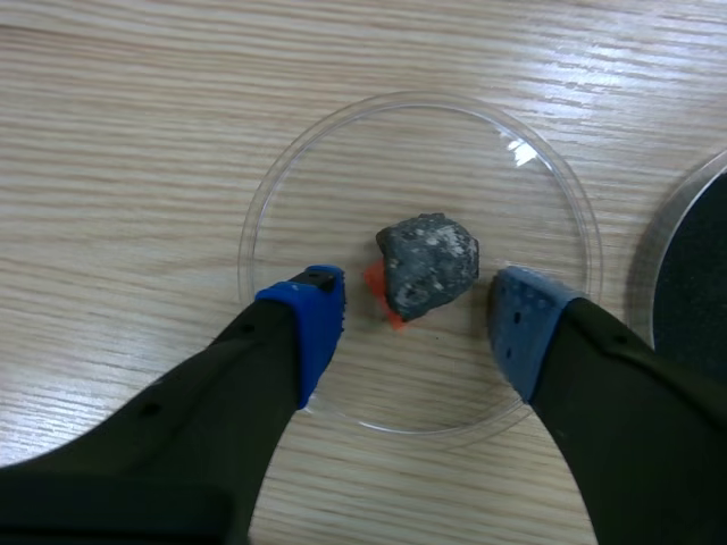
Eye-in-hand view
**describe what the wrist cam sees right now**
A dark grey rock with pale patches sits in a round clear dish, with a small orange-red piece partly hidden beside it. Two dark gripper fingers with blue tips reach in from the bottom, one on each side of the rock. Part of another round container with a dark interior shows at the right edge.

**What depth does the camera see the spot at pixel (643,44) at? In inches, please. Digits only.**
4.4

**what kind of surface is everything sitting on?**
Light wood-grain tabletop

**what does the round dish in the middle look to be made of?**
It looks like clear plastic or glass.

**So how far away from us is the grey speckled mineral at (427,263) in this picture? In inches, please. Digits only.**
4.0

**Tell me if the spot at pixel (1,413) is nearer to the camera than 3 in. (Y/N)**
N

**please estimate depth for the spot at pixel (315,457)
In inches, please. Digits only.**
5.2

